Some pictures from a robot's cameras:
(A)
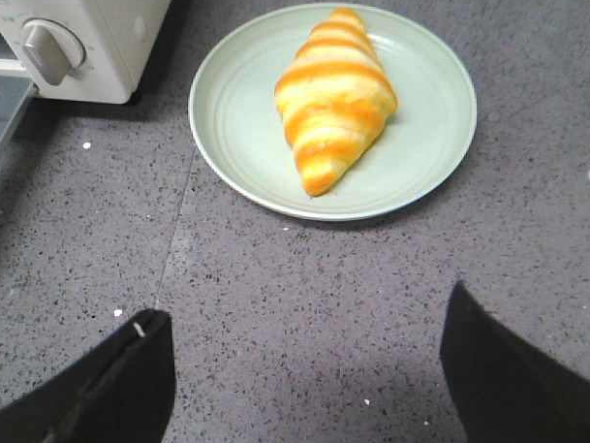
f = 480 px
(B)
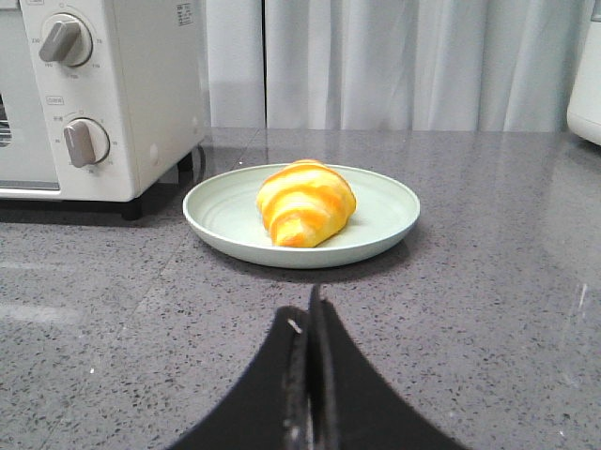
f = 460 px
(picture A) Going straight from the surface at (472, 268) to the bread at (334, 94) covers 5.5 inches.
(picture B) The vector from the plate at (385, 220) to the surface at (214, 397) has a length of 8.8 inches.
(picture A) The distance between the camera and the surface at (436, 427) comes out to 10.0 inches.
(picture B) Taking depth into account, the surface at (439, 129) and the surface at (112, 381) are 25.2 inches apart.
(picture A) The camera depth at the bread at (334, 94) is 11.9 inches.
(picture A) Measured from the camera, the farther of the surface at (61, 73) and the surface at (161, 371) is the surface at (61, 73).
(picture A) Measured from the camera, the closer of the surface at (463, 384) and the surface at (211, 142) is the surface at (463, 384).
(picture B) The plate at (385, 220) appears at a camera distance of 15.6 inches.
